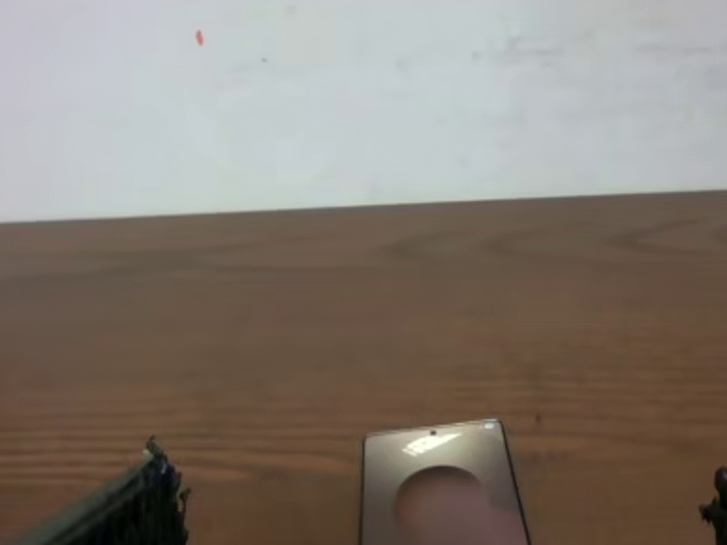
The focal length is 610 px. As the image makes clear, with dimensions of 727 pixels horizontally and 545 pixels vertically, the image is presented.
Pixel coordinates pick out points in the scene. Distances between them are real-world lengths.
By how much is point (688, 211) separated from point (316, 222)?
36.0cm

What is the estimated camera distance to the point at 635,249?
1.627ft

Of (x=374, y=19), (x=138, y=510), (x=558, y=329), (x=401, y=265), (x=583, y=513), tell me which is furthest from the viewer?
(x=374, y=19)

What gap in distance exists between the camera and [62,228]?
25.69 inches

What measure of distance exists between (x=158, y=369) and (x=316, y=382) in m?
0.108

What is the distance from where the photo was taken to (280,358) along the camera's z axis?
0.420 meters

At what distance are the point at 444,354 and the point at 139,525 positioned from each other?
0.325 meters

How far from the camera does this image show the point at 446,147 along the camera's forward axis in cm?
59.7

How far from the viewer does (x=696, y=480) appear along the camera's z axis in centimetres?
28.3

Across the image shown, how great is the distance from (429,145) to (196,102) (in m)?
0.220

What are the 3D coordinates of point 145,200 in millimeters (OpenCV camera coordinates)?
(-213, -72, 653)

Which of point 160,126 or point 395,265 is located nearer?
point 395,265

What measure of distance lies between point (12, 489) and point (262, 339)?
0.161 metres

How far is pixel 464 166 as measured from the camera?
1.980 ft

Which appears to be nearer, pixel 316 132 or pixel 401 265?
pixel 401 265

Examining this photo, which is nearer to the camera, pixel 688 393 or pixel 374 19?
pixel 688 393

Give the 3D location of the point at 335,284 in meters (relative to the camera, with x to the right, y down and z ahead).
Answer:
(-0.020, 0.010, 0.494)

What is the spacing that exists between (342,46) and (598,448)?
415 mm

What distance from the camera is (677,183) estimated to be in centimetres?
58.9

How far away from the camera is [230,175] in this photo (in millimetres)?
631

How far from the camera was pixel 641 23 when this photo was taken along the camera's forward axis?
0.525 metres

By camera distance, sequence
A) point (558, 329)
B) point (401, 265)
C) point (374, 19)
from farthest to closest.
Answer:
point (374, 19)
point (401, 265)
point (558, 329)

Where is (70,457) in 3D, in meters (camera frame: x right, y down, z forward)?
(-0.159, 0.102, 0.362)
